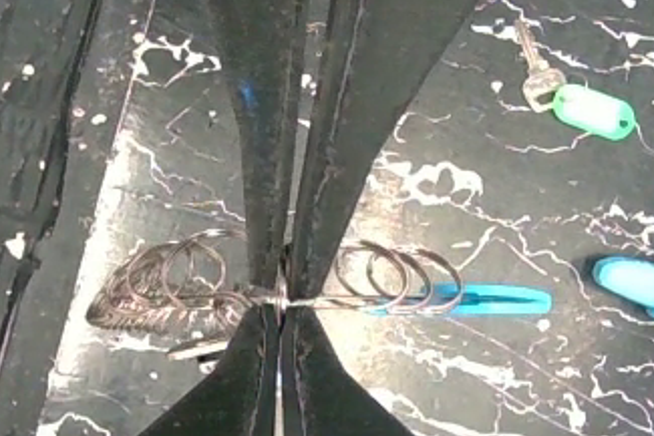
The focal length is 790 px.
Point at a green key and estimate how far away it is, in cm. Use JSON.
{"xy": [582, 107], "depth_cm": 43.7}
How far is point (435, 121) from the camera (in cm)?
44.0
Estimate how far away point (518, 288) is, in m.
0.43
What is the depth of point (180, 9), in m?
0.43
